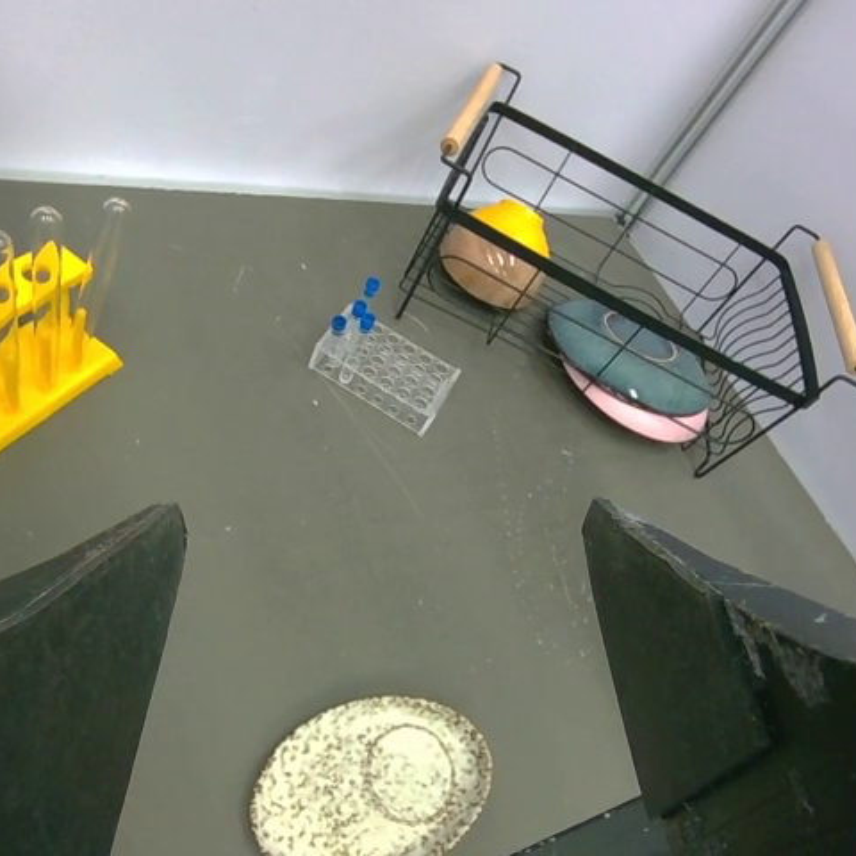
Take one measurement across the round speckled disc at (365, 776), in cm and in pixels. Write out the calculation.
True size ≈ 16.6 cm
Edge pixels: (261, 776), (489, 776)
Apparent size = 489 - 261 = 228 px
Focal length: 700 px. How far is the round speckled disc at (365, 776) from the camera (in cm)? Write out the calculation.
Depth = focal length × true size / apparent size = 700 × 16.6 / 228 = 51.0 cm
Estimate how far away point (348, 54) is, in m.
0.753
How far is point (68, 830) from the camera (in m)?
0.097
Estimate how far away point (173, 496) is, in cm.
56.1
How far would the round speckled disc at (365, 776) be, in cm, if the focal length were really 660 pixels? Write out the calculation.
Depth = focal length × true size / apparent size = 660 × 16.6 / 228 = 48.1 cm
